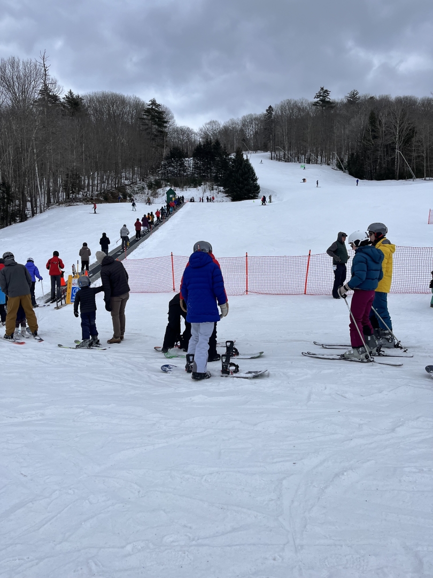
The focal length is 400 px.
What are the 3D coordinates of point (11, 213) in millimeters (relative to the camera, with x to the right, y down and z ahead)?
(-19478, -7187, 37906)

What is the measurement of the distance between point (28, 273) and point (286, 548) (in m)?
7.29

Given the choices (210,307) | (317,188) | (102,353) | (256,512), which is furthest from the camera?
(317,188)

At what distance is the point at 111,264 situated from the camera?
7.58 m

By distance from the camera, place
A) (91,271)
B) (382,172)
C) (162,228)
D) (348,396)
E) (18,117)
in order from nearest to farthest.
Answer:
(348,396) < (91,271) < (162,228) < (18,117) < (382,172)

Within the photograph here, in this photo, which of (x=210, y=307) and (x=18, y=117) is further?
(x=18, y=117)

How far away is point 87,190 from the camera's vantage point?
54.8 meters

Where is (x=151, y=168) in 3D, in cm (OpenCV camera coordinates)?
(-1164, -2160, 7150)

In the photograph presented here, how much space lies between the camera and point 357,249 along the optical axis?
535cm

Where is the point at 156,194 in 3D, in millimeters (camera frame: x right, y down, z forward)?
(-8630, -13616, 57250)

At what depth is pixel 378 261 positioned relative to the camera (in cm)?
532

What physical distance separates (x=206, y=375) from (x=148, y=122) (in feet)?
274

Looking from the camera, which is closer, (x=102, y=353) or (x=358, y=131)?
(x=102, y=353)

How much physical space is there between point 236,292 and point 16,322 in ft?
24.1

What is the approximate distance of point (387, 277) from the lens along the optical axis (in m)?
6.24

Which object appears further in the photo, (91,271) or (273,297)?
(91,271)

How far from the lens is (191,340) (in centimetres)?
518

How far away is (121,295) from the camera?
25.1 ft

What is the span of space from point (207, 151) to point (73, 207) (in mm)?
30092

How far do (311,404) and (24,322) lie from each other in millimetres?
6500

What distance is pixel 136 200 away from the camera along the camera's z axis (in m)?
56.7

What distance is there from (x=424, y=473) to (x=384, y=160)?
68.1 meters

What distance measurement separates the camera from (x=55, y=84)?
40.2 metres
